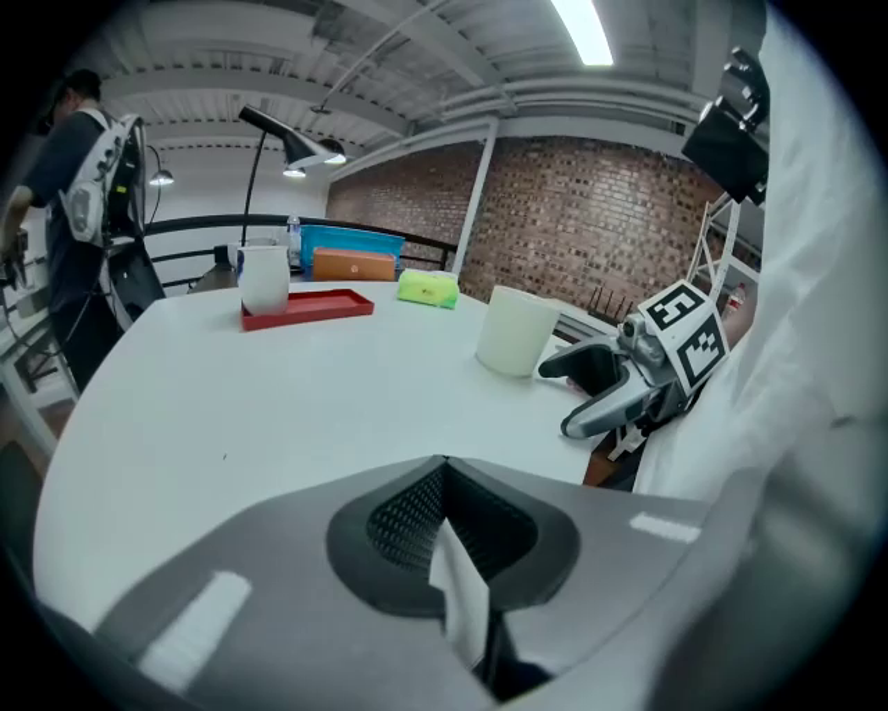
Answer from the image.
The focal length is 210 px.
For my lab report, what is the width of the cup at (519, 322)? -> Roughly 3.2 in
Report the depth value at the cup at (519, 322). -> Roughly 9.0 in
